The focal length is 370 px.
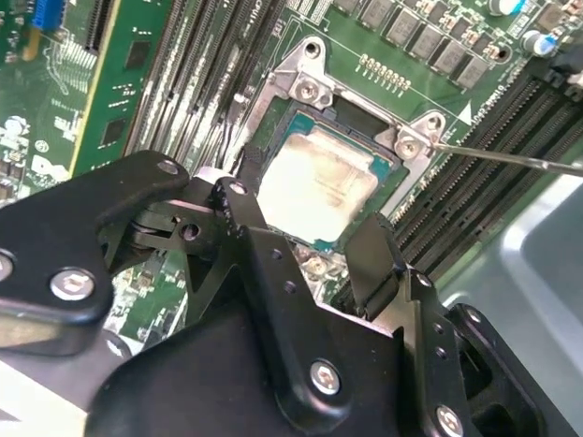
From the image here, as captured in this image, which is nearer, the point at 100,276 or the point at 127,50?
the point at 100,276

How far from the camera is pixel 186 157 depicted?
0.511 ft

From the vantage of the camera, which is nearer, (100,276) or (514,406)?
(100,276)

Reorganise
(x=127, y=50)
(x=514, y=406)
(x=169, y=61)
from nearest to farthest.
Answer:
1. (x=514, y=406)
2. (x=127, y=50)
3. (x=169, y=61)

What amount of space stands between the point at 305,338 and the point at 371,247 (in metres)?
0.078

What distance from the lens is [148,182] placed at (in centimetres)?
9.2

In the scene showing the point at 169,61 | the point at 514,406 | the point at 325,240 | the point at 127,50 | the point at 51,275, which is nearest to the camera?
the point at 51,275

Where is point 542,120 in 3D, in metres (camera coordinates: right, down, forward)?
(0.098, -0.039, 0.145)

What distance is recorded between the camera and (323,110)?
14.4 cm

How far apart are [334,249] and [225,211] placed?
0.088 metres

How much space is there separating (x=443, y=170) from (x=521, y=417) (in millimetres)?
100

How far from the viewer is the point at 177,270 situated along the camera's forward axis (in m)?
0.192

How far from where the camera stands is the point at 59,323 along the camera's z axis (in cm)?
5.4

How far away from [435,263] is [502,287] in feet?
0.102

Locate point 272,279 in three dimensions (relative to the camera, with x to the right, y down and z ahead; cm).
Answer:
(-0.4, 1.3, 7.7)

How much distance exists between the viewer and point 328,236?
0.555ft

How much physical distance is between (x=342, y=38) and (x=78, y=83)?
0.102m

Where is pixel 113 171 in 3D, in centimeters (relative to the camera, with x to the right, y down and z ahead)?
(-4.3, -1.1, 8.9)

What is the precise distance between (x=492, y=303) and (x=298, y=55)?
0.441 feet

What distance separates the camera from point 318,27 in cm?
13.0

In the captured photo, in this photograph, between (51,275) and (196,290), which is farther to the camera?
(196,290)

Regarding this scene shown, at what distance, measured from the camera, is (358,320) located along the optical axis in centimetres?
9.1

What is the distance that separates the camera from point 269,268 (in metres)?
0.080
